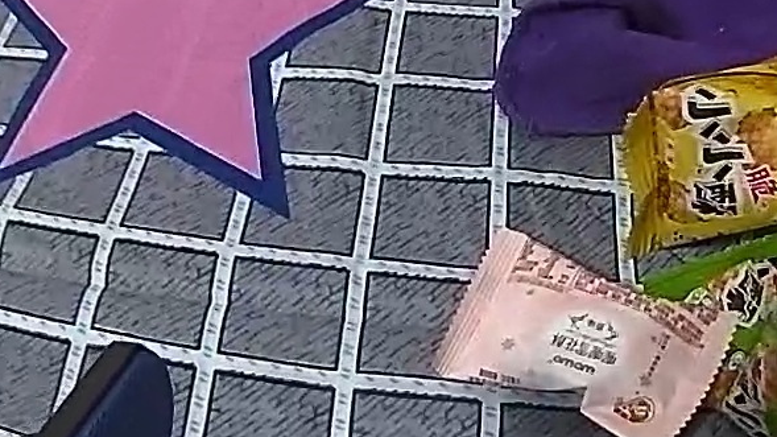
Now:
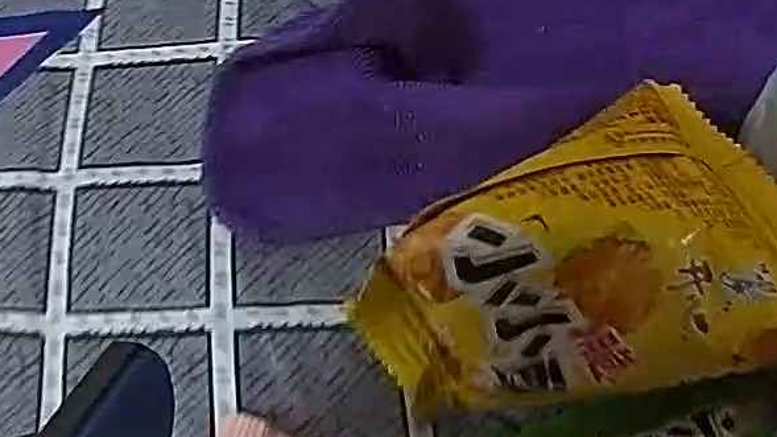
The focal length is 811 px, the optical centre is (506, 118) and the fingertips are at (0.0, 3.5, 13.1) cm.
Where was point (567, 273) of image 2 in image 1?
[745, 126]
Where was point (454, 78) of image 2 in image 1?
[673, 36]
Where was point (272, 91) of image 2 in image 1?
[552, 29]
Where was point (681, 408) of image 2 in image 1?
out of view
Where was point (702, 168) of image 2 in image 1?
out of view
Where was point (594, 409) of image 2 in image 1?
[745, 244]
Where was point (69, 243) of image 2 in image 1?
[387, 118]
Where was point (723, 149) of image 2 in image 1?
out of view
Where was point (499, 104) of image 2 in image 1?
[700, 53]
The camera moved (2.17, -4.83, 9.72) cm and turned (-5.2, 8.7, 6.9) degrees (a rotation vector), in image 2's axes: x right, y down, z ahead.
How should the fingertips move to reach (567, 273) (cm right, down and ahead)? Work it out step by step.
Match in image 1: (745, 126)
Lens distortion: small
Without the rotation = (745, 126) rotated by (5.2, -8.7, -6.9) degrees = (612, 32)
Parallax in y = 32 - 273 = -241 px
Pixels from centre = 32 - 118 = -86 px
Depth = (focal length * move down - pixels from centre * move ahead) / parallax = (811 * (-4.83) - (-86) * 9.72) / (-241) = (-3917.13 - (-835.92)) / (-241) = -3081.21 / (-241) = 12.8 cm
Right of the camera = (x - centre x) * depth / focal length = (567 - 506) * 12.8 / 811 = 1.0 cm
Down from the camera = (y - centre y) * depth / focal length = (273 - 118) * 12.8 / 811 = 2.4 cm
Offset = (right, down, depth) - fingertips = (1.0, 2.4, 12.8) - (0.0, 3.5, 13.1) = (1.0, -1.1, -0.3) cm
Between the fingers? maybe
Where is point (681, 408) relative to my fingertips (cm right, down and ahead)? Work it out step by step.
Match in image 1: out of view, so can't triangulate
Estimated depth: about 14.9 cm
Right of the camera: about 3.4 cm
Down from the camera: about 5.7 cm
Offset = (right, down, depth) - fingertips = (3.4, 5.7, 14.9) - (0.0, 3.5, 13.1) = (3.4, 2.2, 1.8) cm
Between the fingers? no
